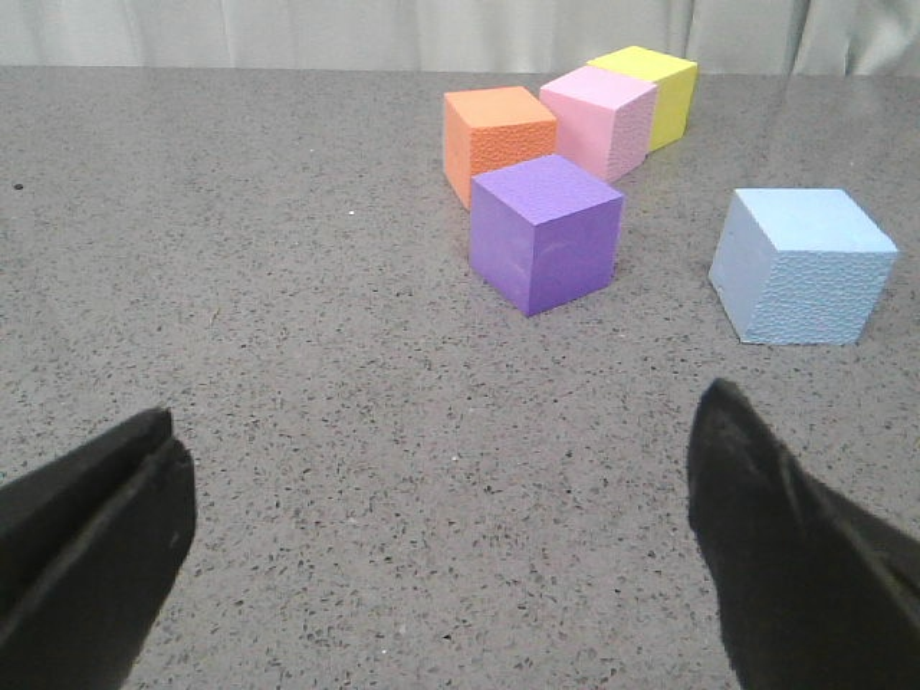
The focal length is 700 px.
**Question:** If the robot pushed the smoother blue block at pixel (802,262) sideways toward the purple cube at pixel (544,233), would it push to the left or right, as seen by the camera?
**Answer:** left

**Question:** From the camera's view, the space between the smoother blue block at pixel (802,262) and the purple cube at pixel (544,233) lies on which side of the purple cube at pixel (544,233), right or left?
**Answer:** right

